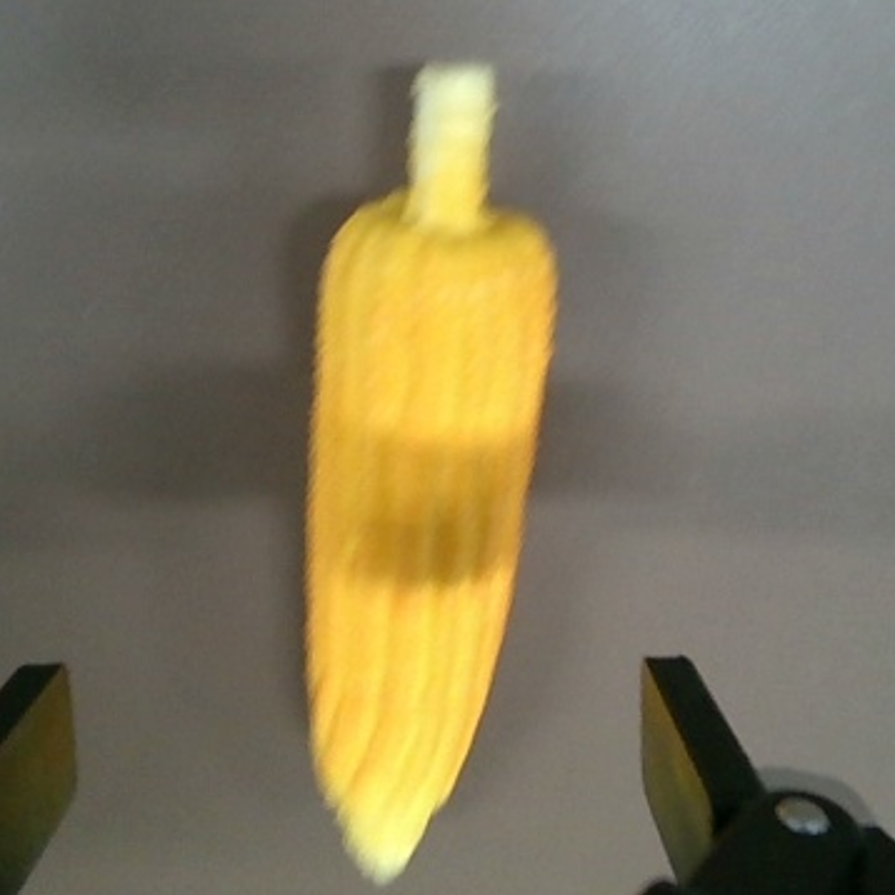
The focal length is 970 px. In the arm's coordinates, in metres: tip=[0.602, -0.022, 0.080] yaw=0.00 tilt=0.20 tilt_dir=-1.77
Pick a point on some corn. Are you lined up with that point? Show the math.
Corn: pixel (436, 301)
Spot straight below the gripper: (376, 551)
Gap right in the picture ~ 0.012 m
Gap up in the picture ~ 0.053 m
Picture right, in the arm's axes = (cos(yaw), sin(yaw)) = (cos(0.00), sin(0.00)) = (1.000, 0.000)
Picture up, in the arm's axes = (-sin(yaw), cos(yaw)) = (0.000, 1.000)
Move = gap right * picture right + gap up * picture up = 0.012 * (1.000, 0.000) + 0.053 * (0.000, 1.000) = (0.012, 0.053) m
Target = tip + move = (0.602, -0.022) + (0.012, 0.053) = (0.614, 0.031) m
Length of the move = sqrt(0.012**2 + 0.053**2) = 0.054 m
Lined up (within 0.02 m)? 0.054 >= 0.02, so no
